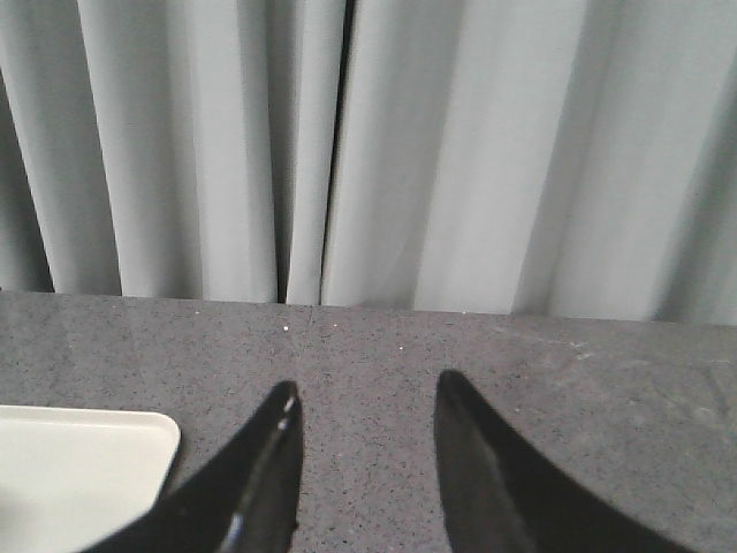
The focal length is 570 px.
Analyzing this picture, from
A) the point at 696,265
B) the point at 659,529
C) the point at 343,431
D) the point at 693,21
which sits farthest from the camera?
the point at 696,265

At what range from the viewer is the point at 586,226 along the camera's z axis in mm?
675

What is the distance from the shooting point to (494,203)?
0.64 metres

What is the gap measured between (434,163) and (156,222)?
0.33m

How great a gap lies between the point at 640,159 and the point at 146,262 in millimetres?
572

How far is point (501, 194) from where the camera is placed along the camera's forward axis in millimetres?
633

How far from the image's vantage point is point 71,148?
2.082ft

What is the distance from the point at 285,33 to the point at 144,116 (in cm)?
17.4

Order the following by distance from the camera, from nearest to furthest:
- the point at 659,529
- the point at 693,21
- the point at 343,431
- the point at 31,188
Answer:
1. the point at 659,529
2. the point at 343,431
3. the point at 693,21
4. the point at 31,188

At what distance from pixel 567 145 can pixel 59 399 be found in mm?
563

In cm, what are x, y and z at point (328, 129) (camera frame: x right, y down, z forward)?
(-3.7, -13.7, 58.4)

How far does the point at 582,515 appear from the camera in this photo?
6.6 cm

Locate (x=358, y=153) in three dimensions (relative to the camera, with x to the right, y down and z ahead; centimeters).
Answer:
(-0.7, -11.5, 59.4)

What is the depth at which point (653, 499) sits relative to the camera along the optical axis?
461 millimetres

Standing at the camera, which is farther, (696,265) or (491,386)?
(696,265)

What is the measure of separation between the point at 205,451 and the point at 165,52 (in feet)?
1.29

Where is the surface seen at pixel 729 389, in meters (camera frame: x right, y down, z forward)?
(0.371, 0.129, 0.582)

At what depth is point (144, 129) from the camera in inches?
23.90

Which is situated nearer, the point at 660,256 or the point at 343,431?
the point at 343,431

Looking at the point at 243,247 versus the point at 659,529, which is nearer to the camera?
the point at 659,529

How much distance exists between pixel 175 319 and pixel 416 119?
35.1cm

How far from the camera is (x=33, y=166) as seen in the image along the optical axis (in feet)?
2.04

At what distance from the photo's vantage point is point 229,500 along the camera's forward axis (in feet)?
0.23
